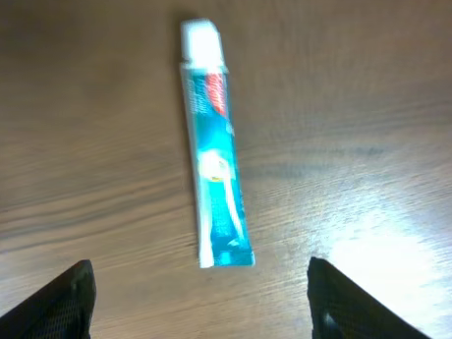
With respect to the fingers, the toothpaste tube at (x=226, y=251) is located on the right.
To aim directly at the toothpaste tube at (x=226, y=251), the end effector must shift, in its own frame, down.
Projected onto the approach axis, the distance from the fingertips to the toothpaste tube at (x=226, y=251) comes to 9.6 centimeters.
